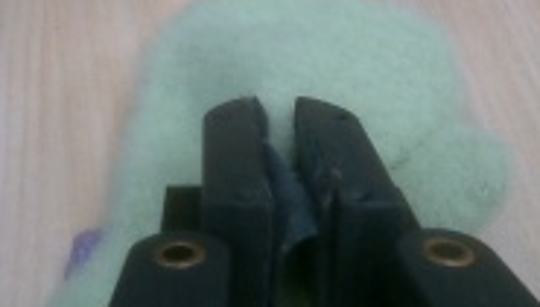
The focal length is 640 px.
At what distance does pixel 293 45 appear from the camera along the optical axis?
4.81 inches

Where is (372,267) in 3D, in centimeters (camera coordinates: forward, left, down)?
(7.3, -1.1, 1.3)

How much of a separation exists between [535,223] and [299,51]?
70mm

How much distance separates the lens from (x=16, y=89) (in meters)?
0.154

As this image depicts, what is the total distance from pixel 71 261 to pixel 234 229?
0.252 feet

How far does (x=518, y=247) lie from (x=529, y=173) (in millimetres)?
19

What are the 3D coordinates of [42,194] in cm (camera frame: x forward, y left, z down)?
(14.3, 5.2, 0.9)

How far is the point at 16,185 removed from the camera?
143 millimetres

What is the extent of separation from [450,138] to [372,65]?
1.9 cm

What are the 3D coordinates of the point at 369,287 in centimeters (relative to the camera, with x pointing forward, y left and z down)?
(7.3, -1.1, 1.5)

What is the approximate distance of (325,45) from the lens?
0.399 ft

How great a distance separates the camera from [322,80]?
0.376 feet

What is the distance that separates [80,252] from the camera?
0.441ft

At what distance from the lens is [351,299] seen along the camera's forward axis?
73 millimetres

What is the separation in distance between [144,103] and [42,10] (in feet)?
0.142

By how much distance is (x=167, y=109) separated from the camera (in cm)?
13.8

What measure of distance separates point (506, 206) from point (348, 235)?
0.089 metres

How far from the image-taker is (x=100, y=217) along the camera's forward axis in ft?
0.460
